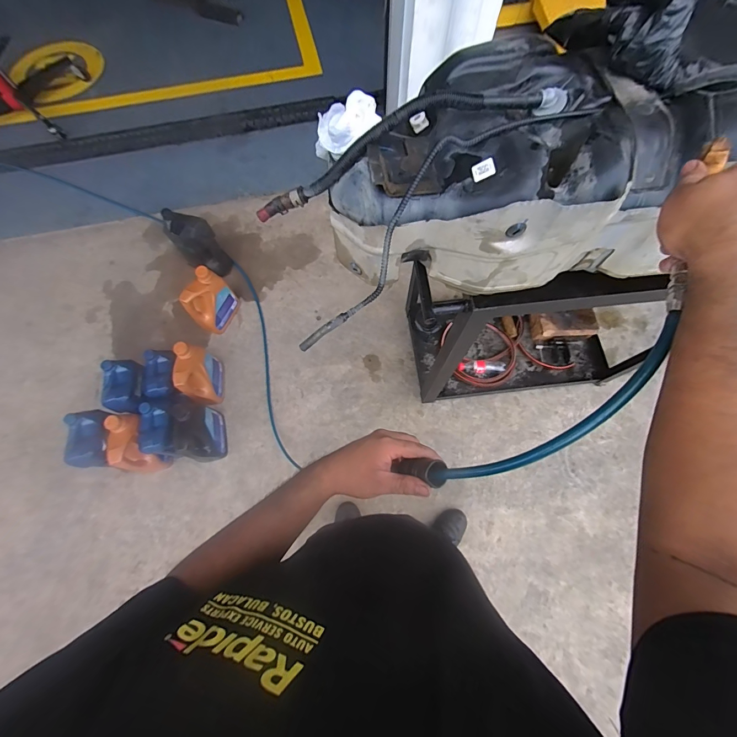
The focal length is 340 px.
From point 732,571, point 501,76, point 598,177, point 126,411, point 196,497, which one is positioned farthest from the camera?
point 196,497

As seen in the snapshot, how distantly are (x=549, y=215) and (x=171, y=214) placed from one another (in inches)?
62.42

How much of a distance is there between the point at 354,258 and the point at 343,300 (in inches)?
38.78

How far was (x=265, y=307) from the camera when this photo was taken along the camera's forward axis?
1696 millimetres

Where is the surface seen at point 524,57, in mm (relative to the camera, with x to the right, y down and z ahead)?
(265, -526, 582)

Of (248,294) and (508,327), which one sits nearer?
(508,327)

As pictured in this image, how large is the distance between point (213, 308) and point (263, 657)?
1489mm

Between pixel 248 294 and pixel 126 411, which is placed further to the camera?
pixel 248 294

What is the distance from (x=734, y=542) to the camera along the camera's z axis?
0.748ft

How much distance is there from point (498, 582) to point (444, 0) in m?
2.32

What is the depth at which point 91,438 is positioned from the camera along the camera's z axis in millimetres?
1248

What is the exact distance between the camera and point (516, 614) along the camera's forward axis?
1.25 metres

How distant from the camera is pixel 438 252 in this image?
624 millimetres

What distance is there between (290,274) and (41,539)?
154.8cm

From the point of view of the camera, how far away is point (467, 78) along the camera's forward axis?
600mm

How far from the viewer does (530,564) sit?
1.31 meters

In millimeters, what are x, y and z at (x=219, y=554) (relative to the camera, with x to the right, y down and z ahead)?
(-171, 213, 394)

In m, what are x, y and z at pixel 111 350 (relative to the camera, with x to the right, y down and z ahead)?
(-1.248, -0.087, 1.674)

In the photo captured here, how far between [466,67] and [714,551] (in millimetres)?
739

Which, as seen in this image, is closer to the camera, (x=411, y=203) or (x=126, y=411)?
(x=411, y=203)

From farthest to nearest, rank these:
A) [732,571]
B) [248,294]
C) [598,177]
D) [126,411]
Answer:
[248,294] → [126,411] → [598,177] → [732,571]

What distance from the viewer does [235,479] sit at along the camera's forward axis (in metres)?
1.46

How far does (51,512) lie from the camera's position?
1.44 m
